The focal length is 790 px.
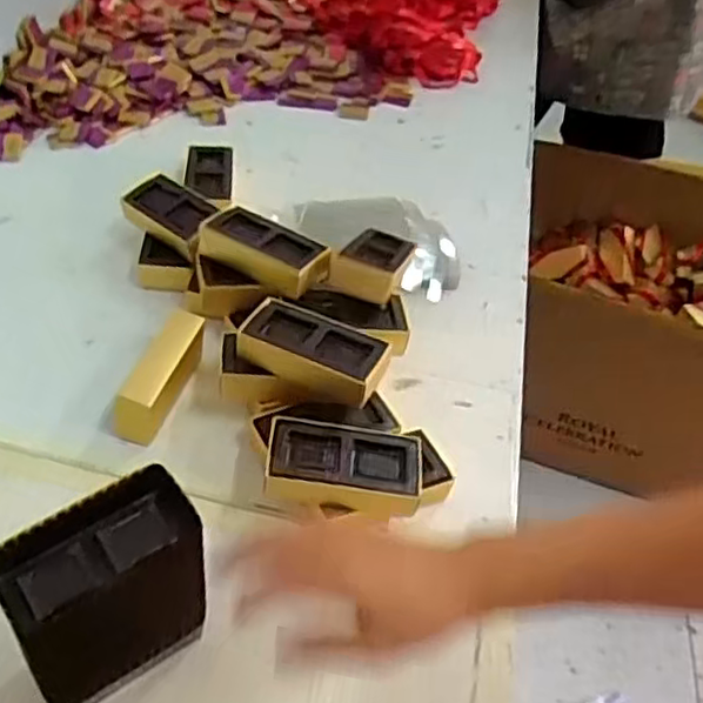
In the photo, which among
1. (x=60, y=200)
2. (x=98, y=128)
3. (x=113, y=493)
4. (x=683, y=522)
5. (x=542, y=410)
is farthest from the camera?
(x=542, y=410)

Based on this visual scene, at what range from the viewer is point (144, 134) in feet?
3.24

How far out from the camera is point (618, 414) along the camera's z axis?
4.853 ft

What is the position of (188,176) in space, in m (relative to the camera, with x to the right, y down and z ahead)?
(-0.192, -0.206, 0.910)

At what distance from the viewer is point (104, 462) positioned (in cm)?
64.1

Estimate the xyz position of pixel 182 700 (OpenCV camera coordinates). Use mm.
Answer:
(-110, 226, 507)

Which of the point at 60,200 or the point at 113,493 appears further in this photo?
the point at 60,200

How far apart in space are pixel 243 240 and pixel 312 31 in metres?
0.62

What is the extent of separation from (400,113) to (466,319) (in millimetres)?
404

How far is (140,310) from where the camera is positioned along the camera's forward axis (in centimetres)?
78.4

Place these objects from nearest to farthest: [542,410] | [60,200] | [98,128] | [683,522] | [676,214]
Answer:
[683,522] < [60,200] < [98,128] < [542,410] < [676,214]

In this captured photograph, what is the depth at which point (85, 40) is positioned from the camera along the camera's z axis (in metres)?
1.06

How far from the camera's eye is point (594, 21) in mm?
1438

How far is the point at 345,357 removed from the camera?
2.093 ft

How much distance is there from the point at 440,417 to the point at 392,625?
33.2 centimetres

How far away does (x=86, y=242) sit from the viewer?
0.83 metres

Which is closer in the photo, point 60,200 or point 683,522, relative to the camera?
point 683,522

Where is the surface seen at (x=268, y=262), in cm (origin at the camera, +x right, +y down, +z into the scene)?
(-7.5, -8.0, 70.4)

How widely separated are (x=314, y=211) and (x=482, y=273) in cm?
19.8

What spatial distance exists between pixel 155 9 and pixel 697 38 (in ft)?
3.06

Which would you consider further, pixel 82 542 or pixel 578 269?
pixel 578 269

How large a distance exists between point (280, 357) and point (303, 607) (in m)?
0.26

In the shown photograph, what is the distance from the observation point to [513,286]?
0.88 metres
